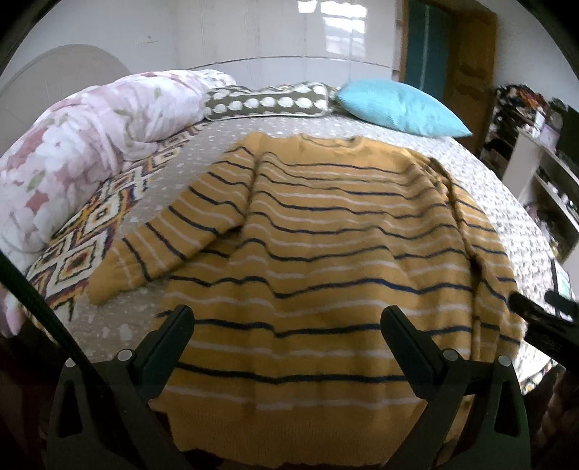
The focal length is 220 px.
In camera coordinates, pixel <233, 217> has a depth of 24 cm.
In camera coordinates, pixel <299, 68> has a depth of 163 cm.
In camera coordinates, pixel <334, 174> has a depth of 33 cm.
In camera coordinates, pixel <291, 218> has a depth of 26 cm.
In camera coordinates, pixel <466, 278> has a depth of 17 cm.
